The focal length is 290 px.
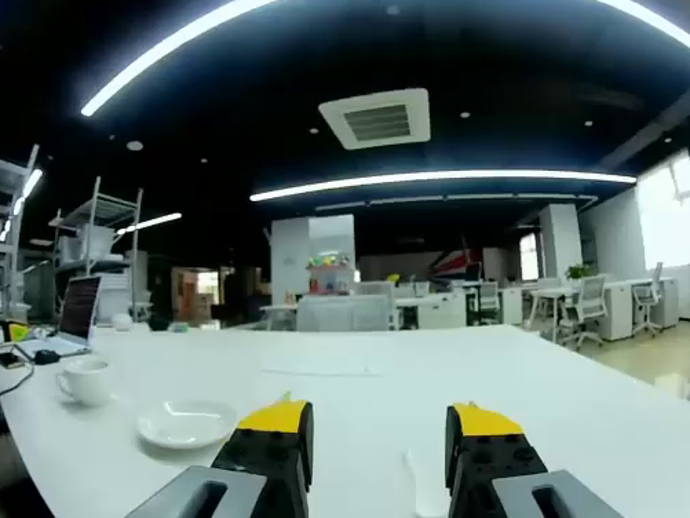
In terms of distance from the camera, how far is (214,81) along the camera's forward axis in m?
2.018

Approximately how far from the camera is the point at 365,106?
7.428 feet

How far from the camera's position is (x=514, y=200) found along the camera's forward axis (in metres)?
5.025

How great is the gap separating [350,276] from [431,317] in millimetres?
1574

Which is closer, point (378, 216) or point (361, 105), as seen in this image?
point (361, 105)

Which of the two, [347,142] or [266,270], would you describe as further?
[266,270]

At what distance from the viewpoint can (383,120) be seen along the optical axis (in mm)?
2476

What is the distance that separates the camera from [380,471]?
22.8 centimetres

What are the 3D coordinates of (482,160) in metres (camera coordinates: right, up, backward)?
(1.856, 1.382, -3.525)

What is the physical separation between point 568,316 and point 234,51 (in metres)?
4.586

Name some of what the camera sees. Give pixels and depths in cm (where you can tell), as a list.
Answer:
- white spoon [424,487]: 19.4 cm
- cup [84,379]

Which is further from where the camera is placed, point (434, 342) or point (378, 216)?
point (378, 216)

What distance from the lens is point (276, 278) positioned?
17.760 ft

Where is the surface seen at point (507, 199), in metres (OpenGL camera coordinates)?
(3.129, 1.207, -4.962)

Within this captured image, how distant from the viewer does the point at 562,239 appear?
4.659 m

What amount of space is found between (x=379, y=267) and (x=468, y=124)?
9.773 ft

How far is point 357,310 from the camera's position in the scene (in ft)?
4.298

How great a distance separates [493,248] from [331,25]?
472.1 centimetres
